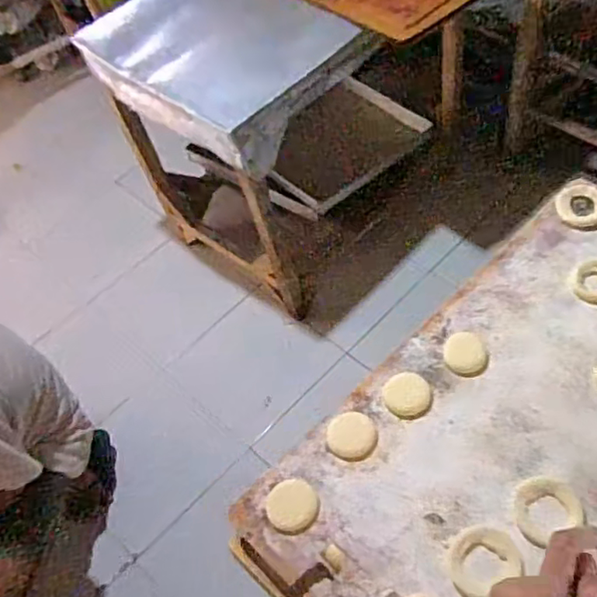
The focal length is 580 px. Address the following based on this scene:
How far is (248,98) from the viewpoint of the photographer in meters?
1.381

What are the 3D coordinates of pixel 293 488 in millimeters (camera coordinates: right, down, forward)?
(-1, 193, 567)

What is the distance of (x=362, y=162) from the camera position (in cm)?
200.2

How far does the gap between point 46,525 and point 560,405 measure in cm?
127.5

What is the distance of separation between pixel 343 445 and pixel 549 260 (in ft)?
1.099

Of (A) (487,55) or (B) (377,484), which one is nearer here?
(B) (377,484)

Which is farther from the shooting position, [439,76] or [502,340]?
[439,76]

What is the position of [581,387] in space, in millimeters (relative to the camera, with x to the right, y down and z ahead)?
(303, 96, 571)

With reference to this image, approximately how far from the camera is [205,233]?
205.6cm

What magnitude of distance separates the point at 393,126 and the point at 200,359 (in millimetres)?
990

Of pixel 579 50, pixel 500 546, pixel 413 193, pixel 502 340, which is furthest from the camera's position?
pixel 413 193

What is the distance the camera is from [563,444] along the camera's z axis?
53.9 centimetres

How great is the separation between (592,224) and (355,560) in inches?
19.53

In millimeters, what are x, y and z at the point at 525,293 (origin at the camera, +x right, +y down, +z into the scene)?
(269, -2, 653)

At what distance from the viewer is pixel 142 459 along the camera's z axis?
1.676 metres

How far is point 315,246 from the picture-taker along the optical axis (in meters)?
1.920

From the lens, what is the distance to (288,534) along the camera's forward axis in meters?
0.543

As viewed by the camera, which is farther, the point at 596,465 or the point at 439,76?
the point at 439,76

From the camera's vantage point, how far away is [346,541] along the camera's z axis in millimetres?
528

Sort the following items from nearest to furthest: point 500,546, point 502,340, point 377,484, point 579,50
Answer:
point 500,546 → point 377,484 → point 502,340 → point 579,50

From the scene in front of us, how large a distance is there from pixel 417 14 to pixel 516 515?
122.0cm

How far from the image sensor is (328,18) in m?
1.480

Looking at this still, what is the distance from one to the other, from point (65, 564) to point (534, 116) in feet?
6.194
